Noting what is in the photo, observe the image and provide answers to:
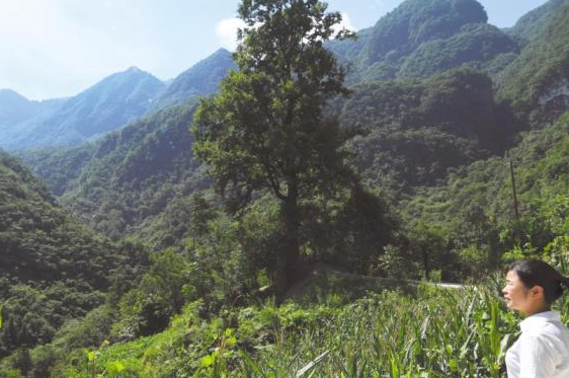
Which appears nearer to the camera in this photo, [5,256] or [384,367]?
[384,367]

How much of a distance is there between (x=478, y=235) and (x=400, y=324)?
2183 cm

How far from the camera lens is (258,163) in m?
15.5

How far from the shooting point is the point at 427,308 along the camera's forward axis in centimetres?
524

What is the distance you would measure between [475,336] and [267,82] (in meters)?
12.8

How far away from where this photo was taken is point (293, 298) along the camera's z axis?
43.8 ft

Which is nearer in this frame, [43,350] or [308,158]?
[308,158]

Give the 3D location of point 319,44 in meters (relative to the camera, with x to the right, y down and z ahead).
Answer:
(1.06, -4.87, 16.45)

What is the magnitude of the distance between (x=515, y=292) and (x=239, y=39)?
15.6 m

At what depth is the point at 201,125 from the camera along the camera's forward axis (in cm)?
1625

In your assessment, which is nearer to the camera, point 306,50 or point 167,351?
point 167,351

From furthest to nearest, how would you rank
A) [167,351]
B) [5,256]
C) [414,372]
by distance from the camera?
[5,256]
[167,351]
[414,372]

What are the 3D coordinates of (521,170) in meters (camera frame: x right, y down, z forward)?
(31.39, -2.51, 70.88)

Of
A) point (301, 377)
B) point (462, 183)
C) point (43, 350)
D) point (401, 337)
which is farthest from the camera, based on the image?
point (462, 183)

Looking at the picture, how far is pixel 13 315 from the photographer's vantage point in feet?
176

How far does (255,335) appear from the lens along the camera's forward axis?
963 cm

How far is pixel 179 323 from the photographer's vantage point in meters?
14.0

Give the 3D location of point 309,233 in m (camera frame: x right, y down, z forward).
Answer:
(0.71, 1.45, 15.97)

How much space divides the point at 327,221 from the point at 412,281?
3.84 meters

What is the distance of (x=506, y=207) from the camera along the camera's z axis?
5735 centimetres

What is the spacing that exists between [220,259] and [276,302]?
9.12 feet

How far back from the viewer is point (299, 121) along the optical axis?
1551 centimetres

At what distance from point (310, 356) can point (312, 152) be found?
1170cm
